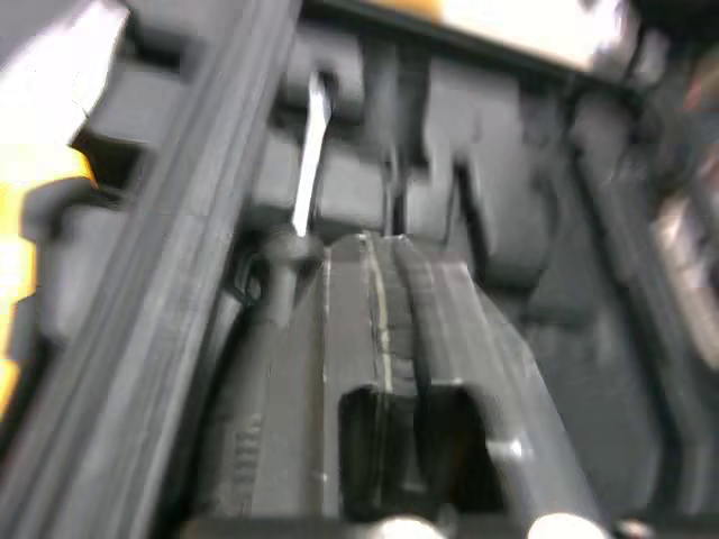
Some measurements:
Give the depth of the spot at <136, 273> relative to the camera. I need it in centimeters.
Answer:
8.8
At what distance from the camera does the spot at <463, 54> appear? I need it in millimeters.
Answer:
172
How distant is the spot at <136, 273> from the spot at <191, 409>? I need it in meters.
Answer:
0.030
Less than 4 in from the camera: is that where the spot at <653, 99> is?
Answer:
no
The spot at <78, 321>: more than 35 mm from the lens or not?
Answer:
yes
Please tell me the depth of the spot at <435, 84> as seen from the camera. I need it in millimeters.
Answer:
160
